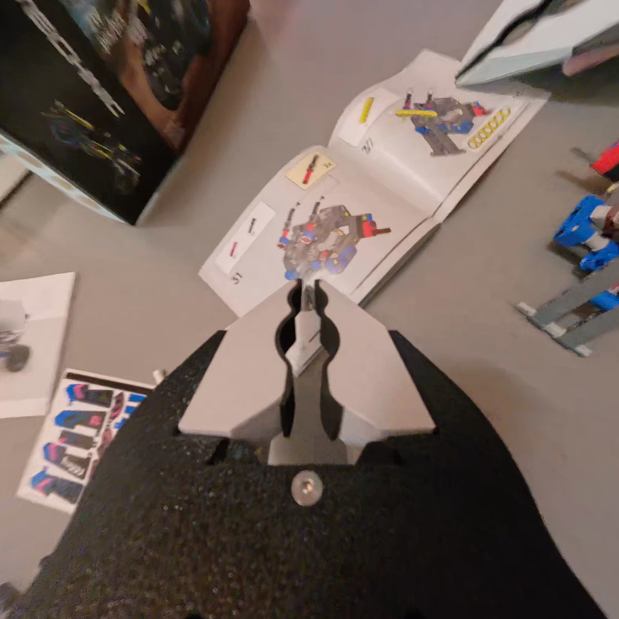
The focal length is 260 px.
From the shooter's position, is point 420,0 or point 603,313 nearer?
point 603,313

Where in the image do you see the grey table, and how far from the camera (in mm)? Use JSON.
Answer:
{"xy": [134, 284], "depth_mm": 195}

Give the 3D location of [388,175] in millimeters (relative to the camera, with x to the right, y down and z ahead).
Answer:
(54, -91, 177)

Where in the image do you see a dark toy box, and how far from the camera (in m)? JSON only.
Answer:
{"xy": [100, 83], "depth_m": 0.155}

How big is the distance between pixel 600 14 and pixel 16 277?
1.405 feet

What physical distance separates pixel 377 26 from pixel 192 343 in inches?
12.41

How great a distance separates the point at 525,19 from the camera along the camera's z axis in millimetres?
166

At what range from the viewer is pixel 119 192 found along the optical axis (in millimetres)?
186

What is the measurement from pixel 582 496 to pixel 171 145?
0.34 metres

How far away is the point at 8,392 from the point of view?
18.2 centimetres

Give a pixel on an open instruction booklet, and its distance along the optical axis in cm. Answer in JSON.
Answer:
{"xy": [385, 187], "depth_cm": 17.7}

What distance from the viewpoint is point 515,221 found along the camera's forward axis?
0.541 feet

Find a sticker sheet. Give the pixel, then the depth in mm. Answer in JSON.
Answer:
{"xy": [77, 435], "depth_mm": 168}

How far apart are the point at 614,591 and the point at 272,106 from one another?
359mm

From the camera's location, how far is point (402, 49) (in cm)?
22.0

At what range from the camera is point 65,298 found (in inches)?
7.80

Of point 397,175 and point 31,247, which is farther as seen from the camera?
point 31,247

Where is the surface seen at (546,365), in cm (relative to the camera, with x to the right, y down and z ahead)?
(12.8, 3.0, 14.0)

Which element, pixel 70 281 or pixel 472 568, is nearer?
pixel 472 568

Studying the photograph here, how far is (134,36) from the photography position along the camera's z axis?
16.4 cm

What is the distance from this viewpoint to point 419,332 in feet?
0.51
